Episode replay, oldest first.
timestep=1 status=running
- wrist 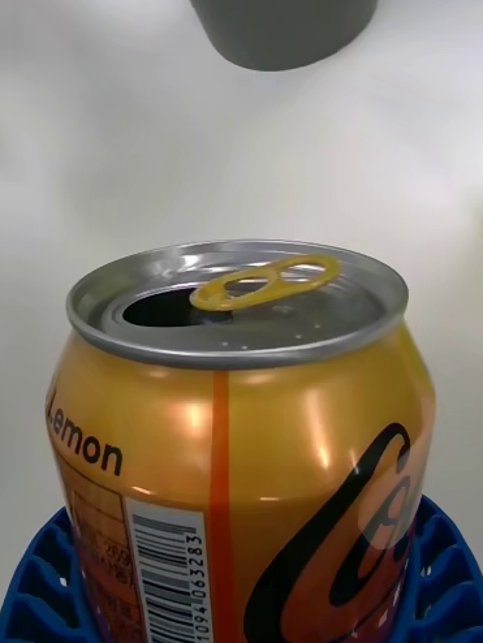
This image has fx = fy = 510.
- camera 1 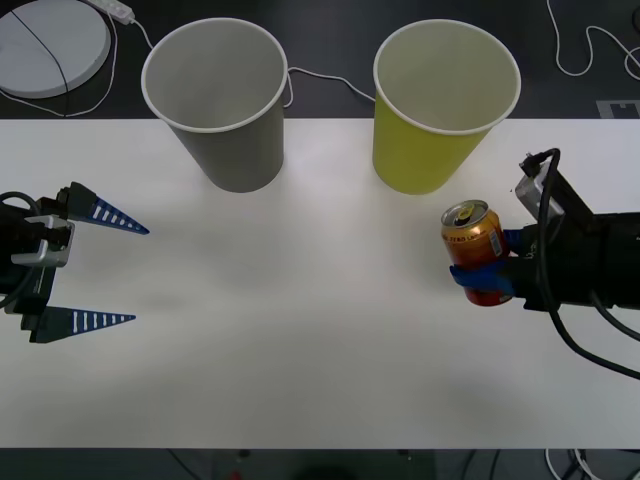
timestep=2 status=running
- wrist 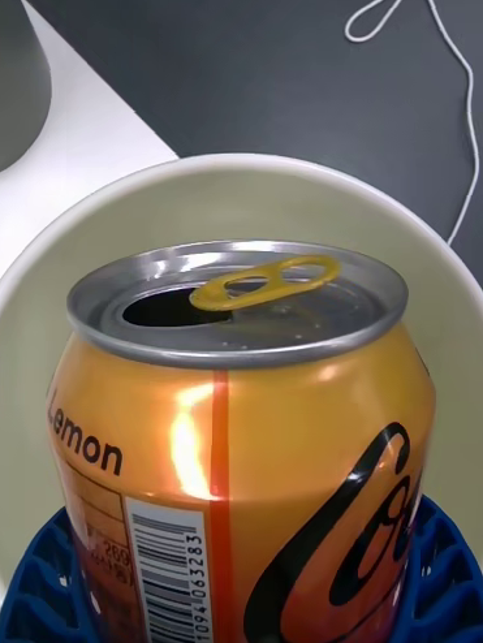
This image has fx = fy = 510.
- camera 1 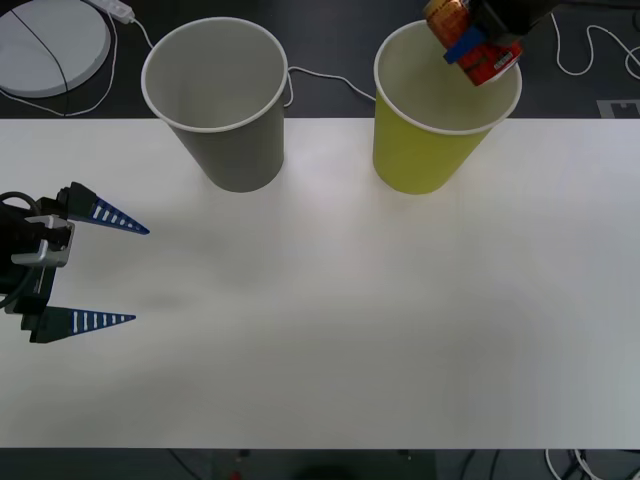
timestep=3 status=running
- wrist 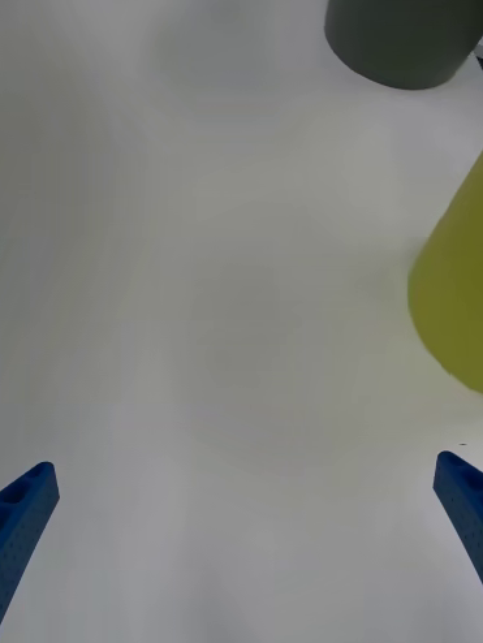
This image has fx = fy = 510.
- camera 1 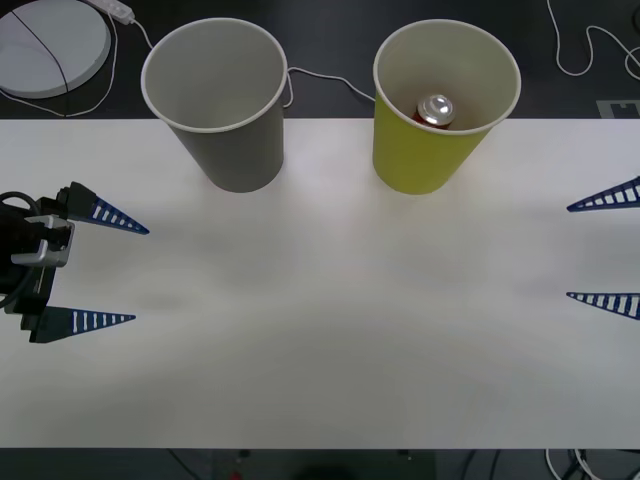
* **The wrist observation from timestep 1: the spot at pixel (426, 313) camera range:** 13.1 inches
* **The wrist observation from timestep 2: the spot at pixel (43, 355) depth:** 8.8 inches
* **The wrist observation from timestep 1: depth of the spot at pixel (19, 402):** 14.9 inches
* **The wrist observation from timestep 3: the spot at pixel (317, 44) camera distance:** 21.5 inches
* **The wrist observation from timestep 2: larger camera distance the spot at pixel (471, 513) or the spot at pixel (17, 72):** The spot at pixel (17, 72)
